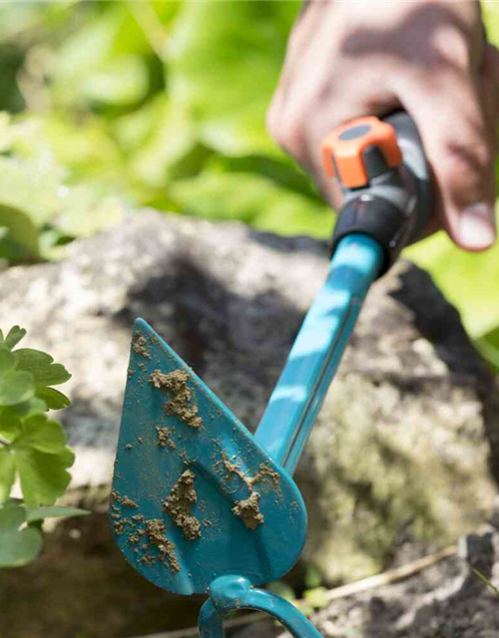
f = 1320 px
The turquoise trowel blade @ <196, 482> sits 457 mm from the camera.
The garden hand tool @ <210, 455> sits 453 mm from the camera.
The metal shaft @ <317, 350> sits 522 mm from the camera.
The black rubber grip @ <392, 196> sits 598 mm from the camera.
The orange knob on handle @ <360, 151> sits 587 mm from the camera.
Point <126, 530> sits 463 mm from the camera.
